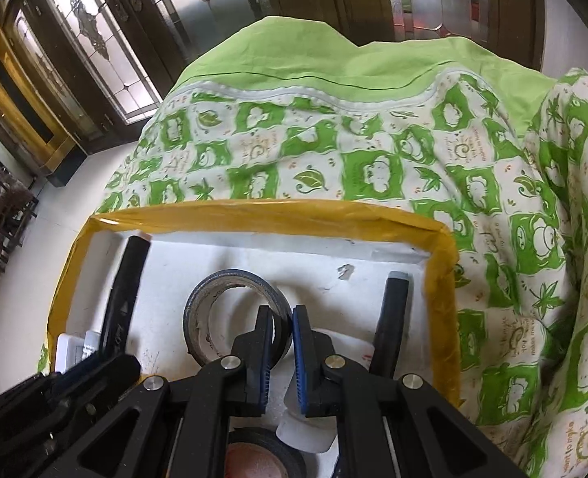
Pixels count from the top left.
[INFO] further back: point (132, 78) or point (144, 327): Point (132, 78).
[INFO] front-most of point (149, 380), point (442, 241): Point (149, 380).
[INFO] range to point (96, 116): 133.1cm.
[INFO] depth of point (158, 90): 107.5cm.
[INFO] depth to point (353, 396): 6.1cm.
